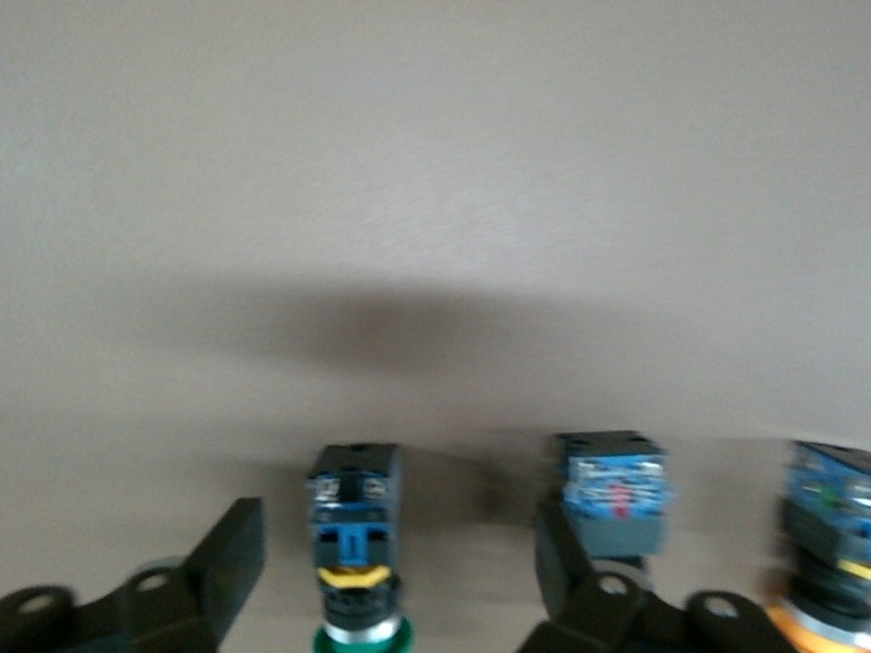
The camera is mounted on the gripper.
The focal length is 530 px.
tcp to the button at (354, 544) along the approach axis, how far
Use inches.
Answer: 0.7 inches
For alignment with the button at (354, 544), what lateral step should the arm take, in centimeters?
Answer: 1.9 centimeters to the left
